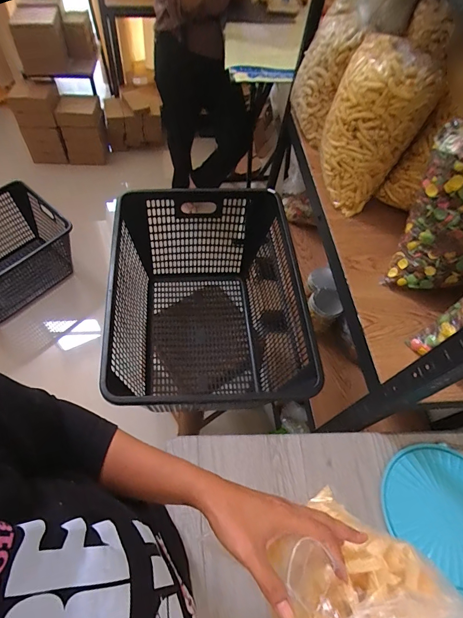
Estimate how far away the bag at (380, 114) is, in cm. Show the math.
Opposite edges: (432, 57), (333, 205)
Real size ≈ 36.2 cm
Apparent size = √((432 - 333)² + (205 - 57)²) = 178 px
Focal length ≈ 350 px
Depth = focal length × real size / apparent size = 350 × 36.2 / 178 = 71.2 cm
